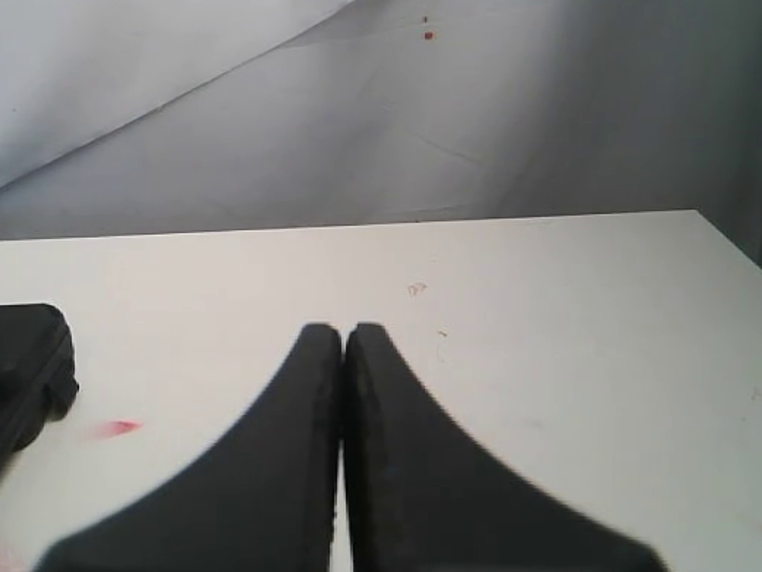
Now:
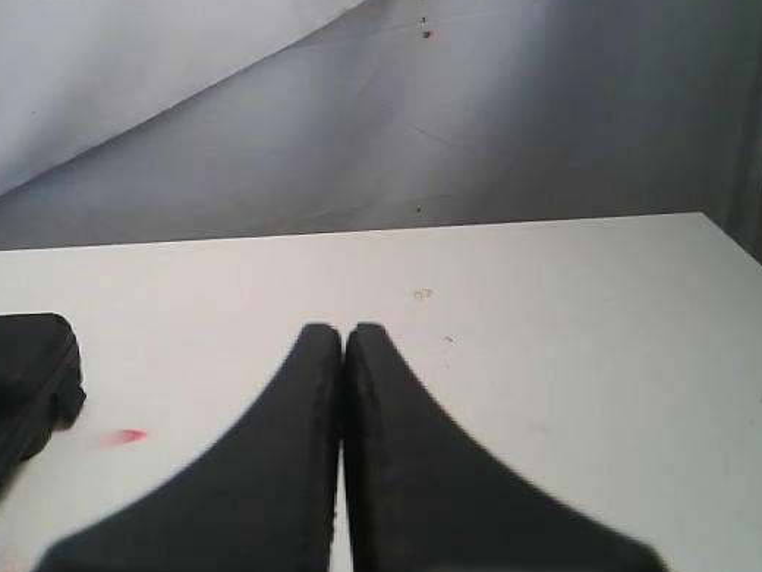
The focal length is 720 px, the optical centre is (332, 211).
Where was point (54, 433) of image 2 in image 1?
[47, 424]
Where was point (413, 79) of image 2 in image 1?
[411, 75]
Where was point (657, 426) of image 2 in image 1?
[651, 422]
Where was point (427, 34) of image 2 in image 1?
[428, 35]
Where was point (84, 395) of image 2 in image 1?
[77, 386]
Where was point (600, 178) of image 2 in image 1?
[595, 176]
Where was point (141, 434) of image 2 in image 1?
[135, 426]
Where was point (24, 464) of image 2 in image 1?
[16, 454]
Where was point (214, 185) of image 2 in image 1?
[210, 179]
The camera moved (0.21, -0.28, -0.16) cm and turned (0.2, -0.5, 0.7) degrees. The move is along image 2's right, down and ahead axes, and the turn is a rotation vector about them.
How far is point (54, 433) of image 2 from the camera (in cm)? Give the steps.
In image 1: (47, 424)
Lens distortion: small
Corrected for the turn = (47, 424) rotated by (-0.2, 0.5, -0.7) degrees = (57, 429)
Shift in y = 429 - 433 = -4 px, too small to triangulate
Depth: about 46.5 cm
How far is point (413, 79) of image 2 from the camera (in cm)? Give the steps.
In image 1: (411, 75)
Lens distortion: small
Corrected for the turn = (411, 75) rotated by (-0.2, 0.5, -0.7) degrees = (416, 76)
Shift in x = 416 - 413 = 3 px, too small to triangulate
Depth: about 89.4 cm
